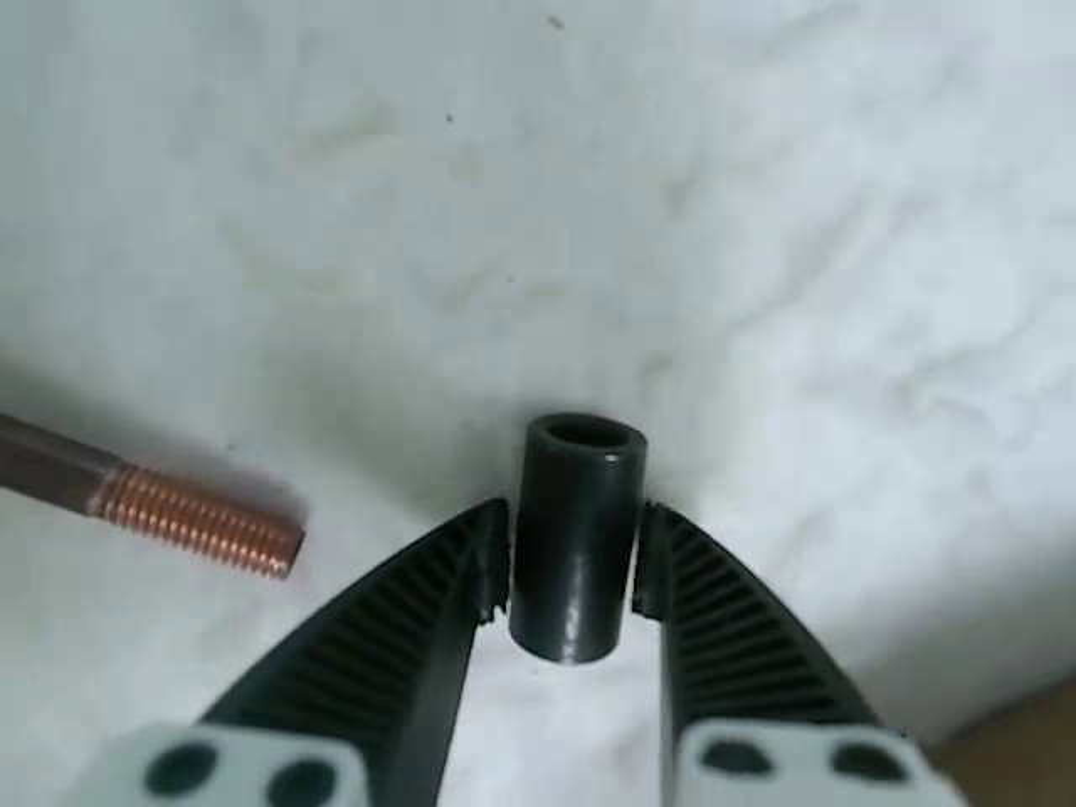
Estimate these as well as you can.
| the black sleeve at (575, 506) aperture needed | 0.7 inches. |
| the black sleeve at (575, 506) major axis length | 1.5 inches. |
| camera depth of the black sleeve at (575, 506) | 4.2 inches. |
